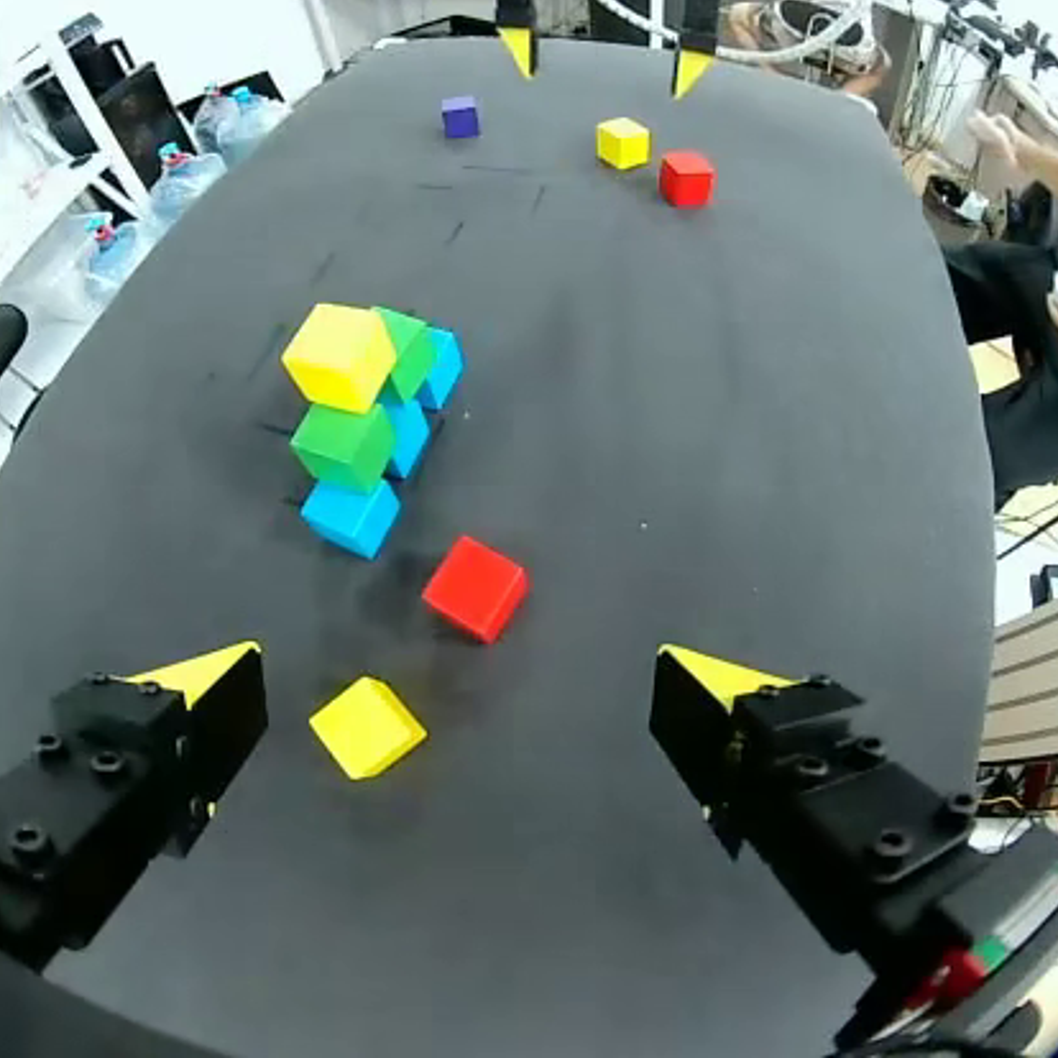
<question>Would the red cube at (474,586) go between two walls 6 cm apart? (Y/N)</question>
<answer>Y</answer>
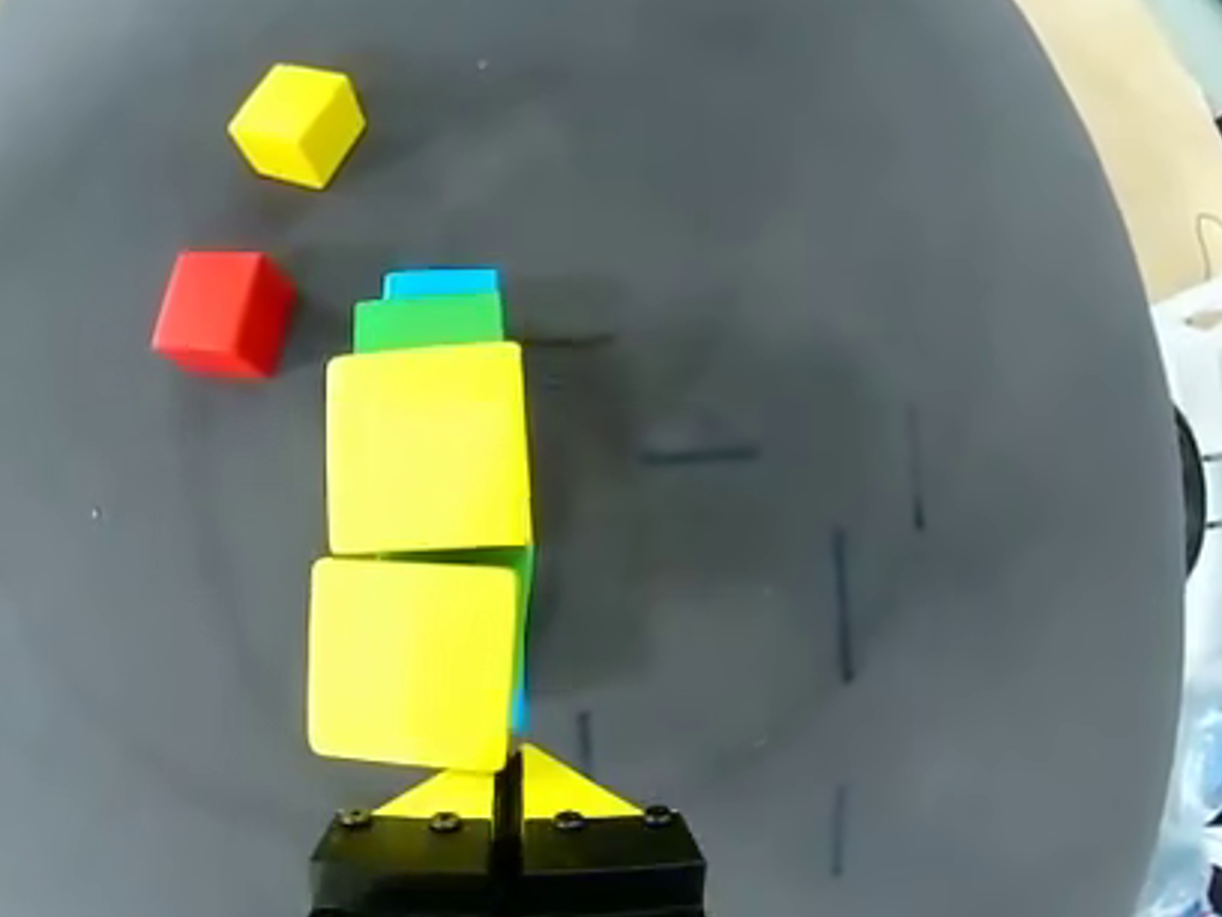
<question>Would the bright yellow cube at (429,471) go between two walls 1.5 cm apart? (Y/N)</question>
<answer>N</answer>
